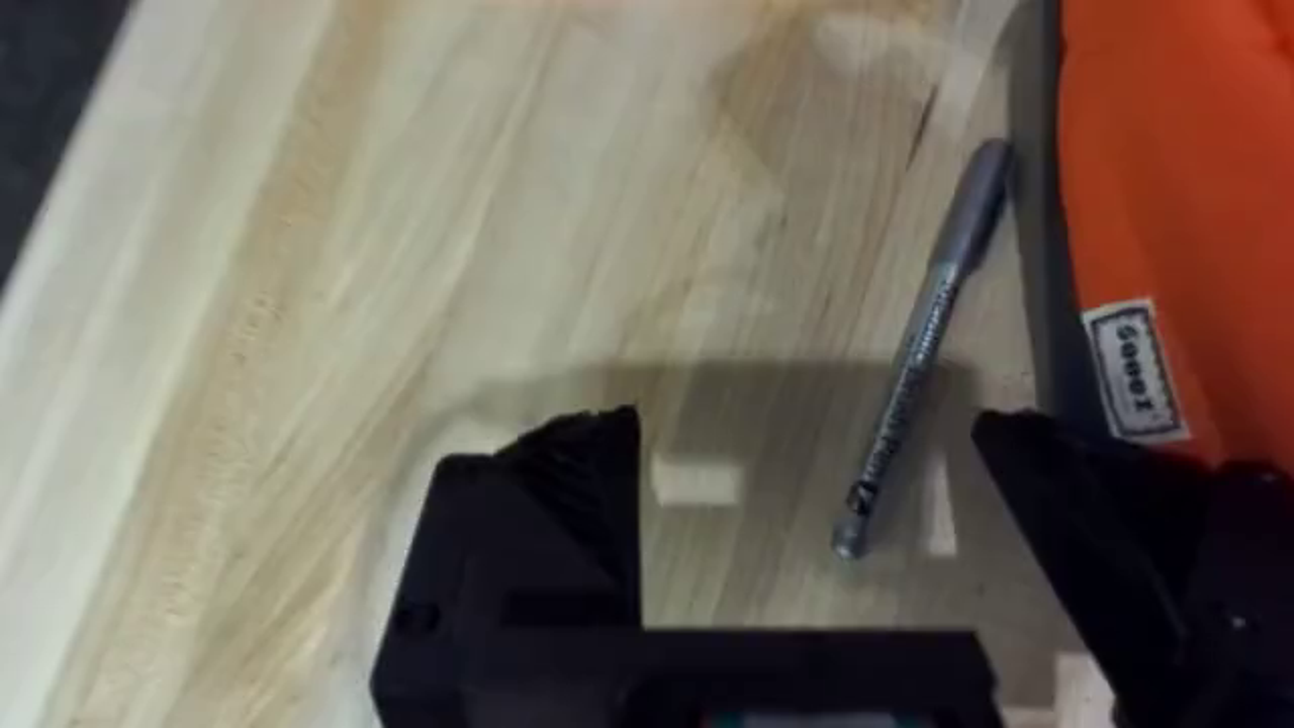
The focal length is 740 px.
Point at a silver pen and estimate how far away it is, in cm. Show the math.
Position in the image: (920, 365)
Edge pixels: (839, 556), (1003, 138)
Size in pixels = √((1003 - 839)² + (556 - 138)²) = 449 px
Physical size ≈ 14.5 cm
Distance from the camera = focal length · physical size / size in pixels = 740 · 14.5 / 449 = 23.9 cm
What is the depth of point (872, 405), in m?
0.239
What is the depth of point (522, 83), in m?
0.274
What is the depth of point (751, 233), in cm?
25.4
